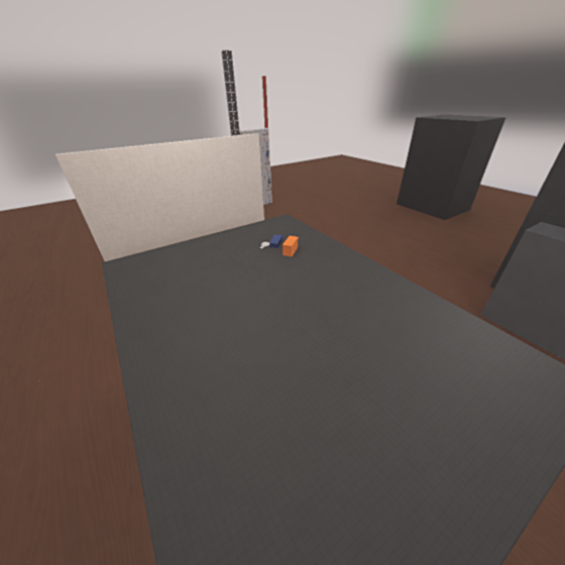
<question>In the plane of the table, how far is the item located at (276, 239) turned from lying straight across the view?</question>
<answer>76°</answer>
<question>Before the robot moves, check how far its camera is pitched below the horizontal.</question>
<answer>35°</answer>
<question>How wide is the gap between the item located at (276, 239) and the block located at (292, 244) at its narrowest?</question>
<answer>0.03 m</answer>
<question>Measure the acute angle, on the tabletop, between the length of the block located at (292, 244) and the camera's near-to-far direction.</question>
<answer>21°</answer>
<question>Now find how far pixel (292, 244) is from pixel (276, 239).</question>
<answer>0.09 m</answer>
